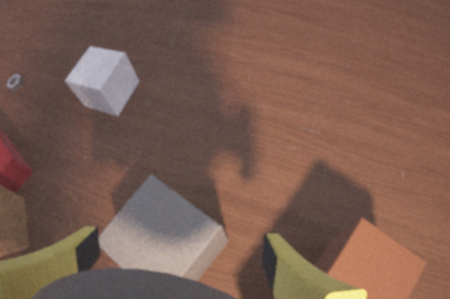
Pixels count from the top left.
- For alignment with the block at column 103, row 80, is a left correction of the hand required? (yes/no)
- Yes.
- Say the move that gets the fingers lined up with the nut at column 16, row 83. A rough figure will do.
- 218 mm left / 108 mm up.
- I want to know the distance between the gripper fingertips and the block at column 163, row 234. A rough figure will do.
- 38 mm.
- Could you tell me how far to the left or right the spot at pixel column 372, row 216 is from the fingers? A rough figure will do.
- 141 mm right.
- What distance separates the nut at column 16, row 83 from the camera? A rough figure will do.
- 329 mm.
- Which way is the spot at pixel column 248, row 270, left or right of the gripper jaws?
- Right.
